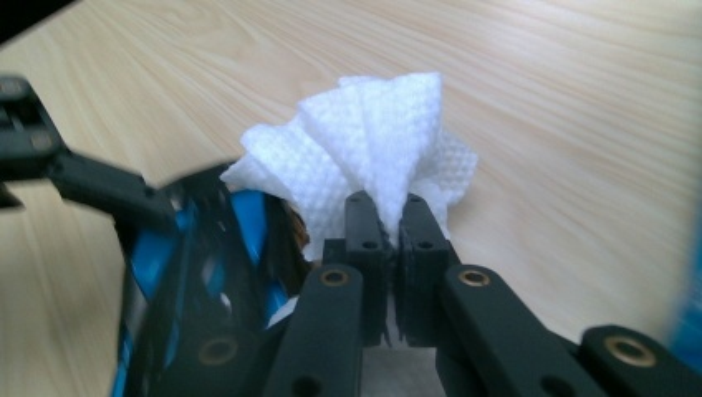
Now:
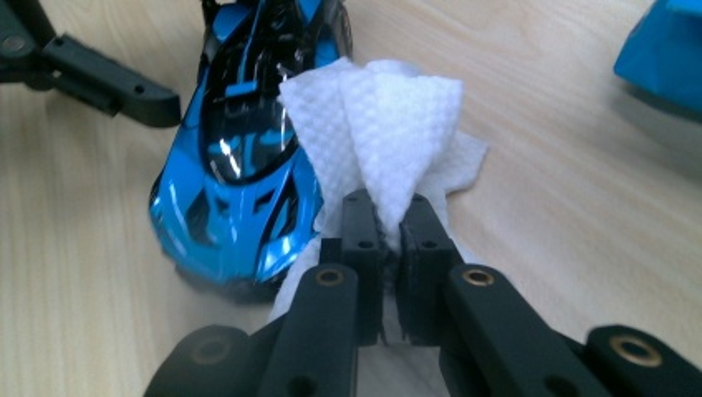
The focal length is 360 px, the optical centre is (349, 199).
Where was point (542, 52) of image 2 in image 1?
[553, 276]
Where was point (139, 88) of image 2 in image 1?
moved
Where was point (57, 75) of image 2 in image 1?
moved
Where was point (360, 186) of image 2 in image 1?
moved
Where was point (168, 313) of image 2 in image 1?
out of view
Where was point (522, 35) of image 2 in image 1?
[523, 246]
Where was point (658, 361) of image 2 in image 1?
on the gripper
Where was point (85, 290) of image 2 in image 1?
out of view
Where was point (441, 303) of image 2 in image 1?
on the gripper
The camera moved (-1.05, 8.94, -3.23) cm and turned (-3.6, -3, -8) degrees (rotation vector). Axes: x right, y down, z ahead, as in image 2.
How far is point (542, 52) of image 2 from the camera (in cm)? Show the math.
In image 1: (553, 276)
Lens distortion: small
Corrected for the turn = (553, 276) rotated by (3.6, 3, 8) degrees = (564, 284)
Shift in y = 284 - 52 = 232 px
Pixels from centre = 284 - 199 = 85 px
Depth = (focal length × move down - pixels from centre × move ahead) / shift = (360 × 8.94 - 85 × (-3.23)) / 232 = (3218.4 - (-274.55)) / 232 = 3492.95 / 232 = 15.1 cm
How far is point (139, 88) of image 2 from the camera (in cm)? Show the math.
In image 1: it moved, so can't triangulate
Estimated depth ≈ 12.5 cm
